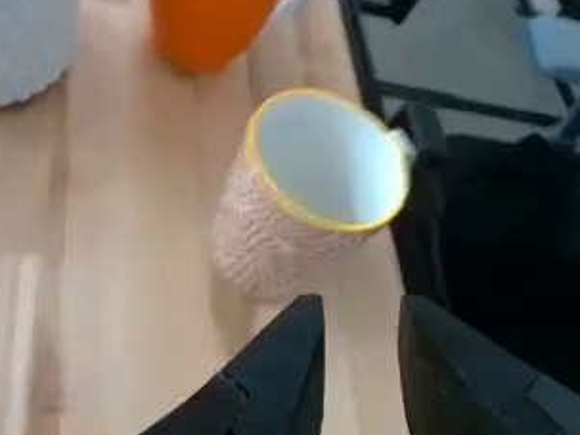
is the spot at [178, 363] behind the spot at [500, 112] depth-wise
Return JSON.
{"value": false}

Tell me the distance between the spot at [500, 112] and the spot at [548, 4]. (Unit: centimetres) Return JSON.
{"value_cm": 75.9}

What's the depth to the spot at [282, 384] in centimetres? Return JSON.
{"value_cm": 7.2}

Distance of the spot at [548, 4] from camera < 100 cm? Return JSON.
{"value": false}

